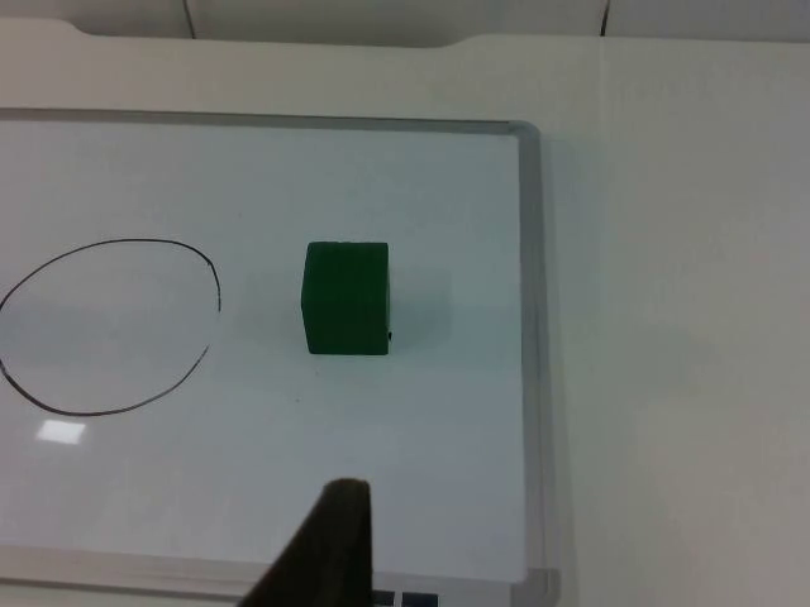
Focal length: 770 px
The green cube located at (344,300) to the circle located at (115,242), how far (m)?
Answer:
roughly 0.204 metres
Not the length, the width: how wide is the green cube (m)?
Answer:
roughly 0.049 metres
Find the depth of the circle. (in m)
Answer:
roughly 0.542 metres
What distance is the green cube from the camera at (m)?
Answer:
roughly 0.434 metres
